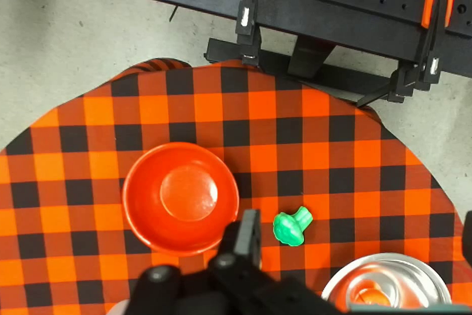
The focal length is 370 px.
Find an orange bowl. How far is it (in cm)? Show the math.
Position in the image: (180, 186)
Opposite edges: (146, 244), (212, 153)
Size in pixels = sqrt((212 - 146)^2 + (244 - 153)^2) = 112 px
Physical size: about 16.0 cm
Distance from the camera = focal length * physical size / size in pixels = 370 * 16.0 / 112 = 52.9 cm
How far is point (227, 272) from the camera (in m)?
0.110
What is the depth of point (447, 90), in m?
1.277
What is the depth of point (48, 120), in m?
0.557
